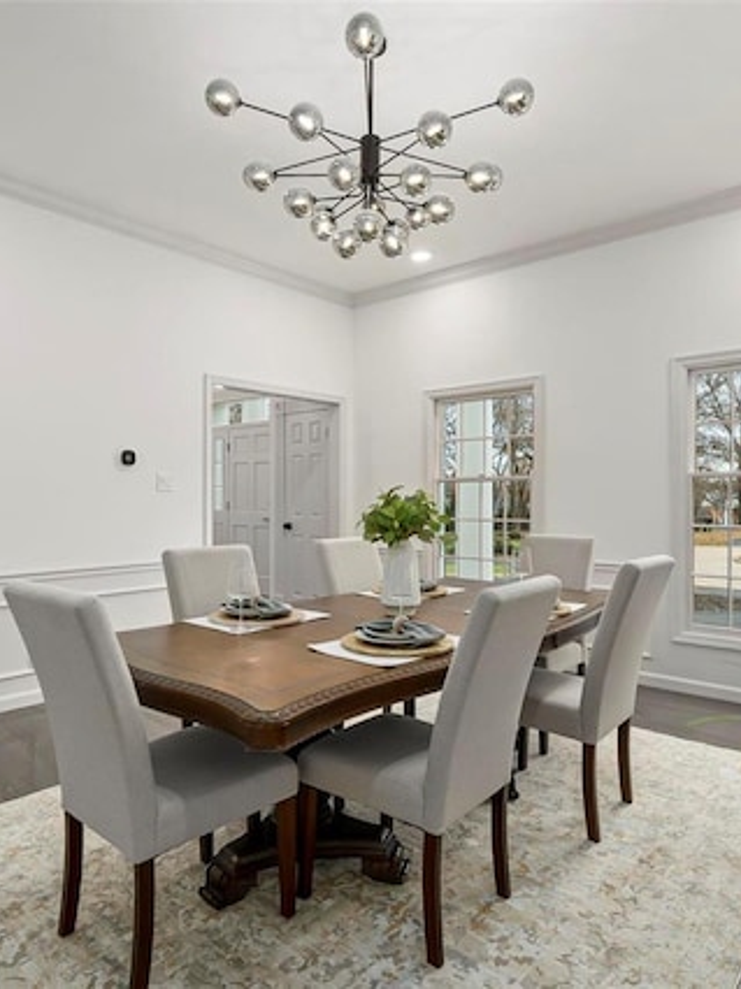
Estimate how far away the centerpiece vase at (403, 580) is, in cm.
259.4
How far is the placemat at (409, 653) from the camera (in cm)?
206.6
